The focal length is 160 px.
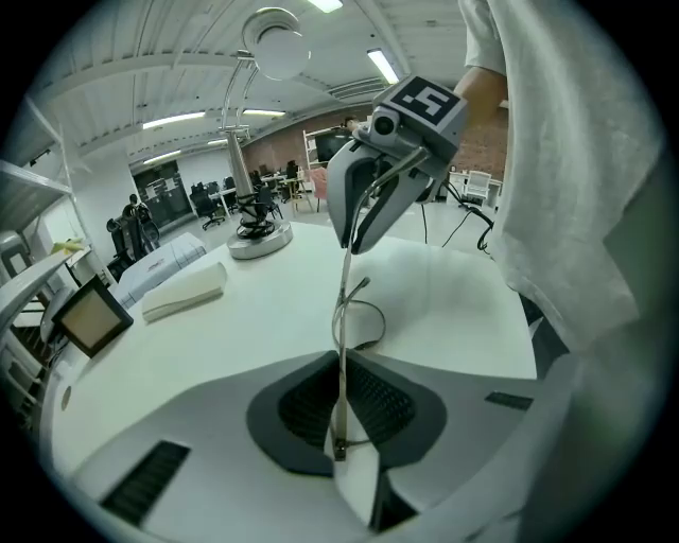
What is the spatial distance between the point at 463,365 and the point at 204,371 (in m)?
0.245

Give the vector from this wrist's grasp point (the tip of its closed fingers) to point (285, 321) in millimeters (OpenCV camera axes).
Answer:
(-65, 5, 56)

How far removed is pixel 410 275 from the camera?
0.690ft

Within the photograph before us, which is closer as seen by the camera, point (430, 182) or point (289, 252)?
point (430, 182)

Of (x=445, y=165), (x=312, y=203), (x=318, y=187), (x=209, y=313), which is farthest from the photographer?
(x=312, y=203)

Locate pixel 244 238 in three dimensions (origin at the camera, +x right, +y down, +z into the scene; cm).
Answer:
(-19.6, -6.4, 30.4)

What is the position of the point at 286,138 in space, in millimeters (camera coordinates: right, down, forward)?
(-1500, -3833, 3812)

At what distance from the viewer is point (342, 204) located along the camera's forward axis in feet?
0.427

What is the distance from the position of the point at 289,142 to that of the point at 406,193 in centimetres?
541.9

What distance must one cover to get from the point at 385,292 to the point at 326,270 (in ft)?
0.300

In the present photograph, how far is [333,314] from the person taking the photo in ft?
0.558

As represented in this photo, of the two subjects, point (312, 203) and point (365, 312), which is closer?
point (365, 312)

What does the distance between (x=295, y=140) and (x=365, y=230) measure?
17.526ft

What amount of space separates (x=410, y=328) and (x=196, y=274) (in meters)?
0.320

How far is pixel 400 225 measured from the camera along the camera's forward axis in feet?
7.886

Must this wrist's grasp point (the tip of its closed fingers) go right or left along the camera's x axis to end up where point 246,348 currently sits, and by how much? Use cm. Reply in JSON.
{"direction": "left", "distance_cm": 10.1}

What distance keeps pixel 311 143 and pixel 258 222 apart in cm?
482.7

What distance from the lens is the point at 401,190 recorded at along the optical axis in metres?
0.130

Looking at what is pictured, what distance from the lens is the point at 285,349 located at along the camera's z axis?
140 mm

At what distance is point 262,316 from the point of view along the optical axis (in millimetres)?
174

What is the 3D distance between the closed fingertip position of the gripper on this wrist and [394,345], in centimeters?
5.3

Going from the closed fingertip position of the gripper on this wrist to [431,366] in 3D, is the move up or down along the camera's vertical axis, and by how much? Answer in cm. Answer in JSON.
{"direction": "down", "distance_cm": 3.0}

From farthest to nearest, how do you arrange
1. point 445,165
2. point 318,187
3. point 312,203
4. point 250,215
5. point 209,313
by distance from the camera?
1. point 312,203
2. point 318,187
3. point 250,215
4. point 209,313
5. point 445,165

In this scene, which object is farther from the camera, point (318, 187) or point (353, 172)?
point (318, 187)

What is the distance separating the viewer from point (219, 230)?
2.909 m

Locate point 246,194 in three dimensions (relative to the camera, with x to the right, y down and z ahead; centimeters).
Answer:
(-17.5, -14.3, 26.7)

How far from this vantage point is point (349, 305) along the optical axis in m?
0.178
